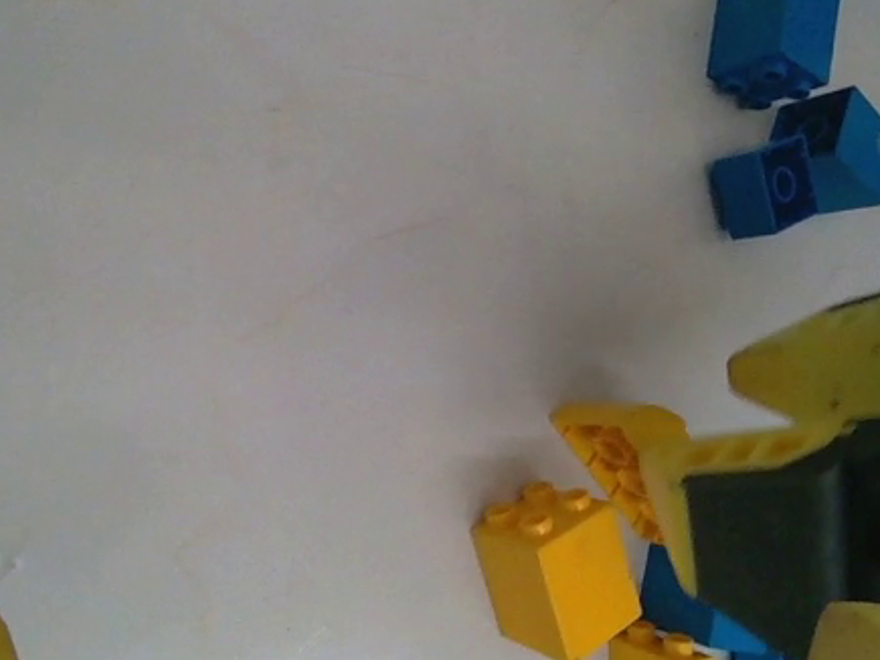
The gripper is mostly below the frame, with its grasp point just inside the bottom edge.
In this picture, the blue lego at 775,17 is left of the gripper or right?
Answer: right
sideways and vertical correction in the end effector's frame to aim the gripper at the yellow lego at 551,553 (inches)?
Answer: 1.6 in to the right; 3.0 in down
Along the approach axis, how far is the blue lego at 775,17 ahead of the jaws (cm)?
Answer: about 24.1 cm
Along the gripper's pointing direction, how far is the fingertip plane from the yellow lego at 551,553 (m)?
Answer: about 0.107 m
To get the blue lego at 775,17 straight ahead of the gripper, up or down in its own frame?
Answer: up
